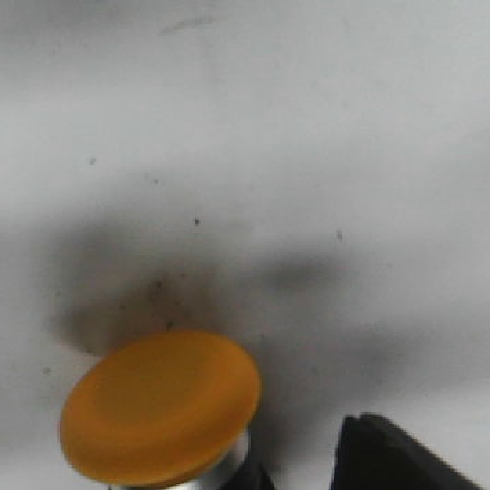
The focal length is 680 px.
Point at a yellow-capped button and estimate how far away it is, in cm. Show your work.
Position in the image: (159, 409)
Endpoints: (62, 450), (258, 372)
Size in the image = √((258 - 62)² + (450 - 372)²) = 211 px
True size ≈ 3.8 cm
Depth = focal length · true size / size in the image = 680 · 3.8 / 211 = 12.2 cm
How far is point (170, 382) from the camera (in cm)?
12.3
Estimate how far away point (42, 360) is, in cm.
14.1
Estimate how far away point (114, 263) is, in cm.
13.5
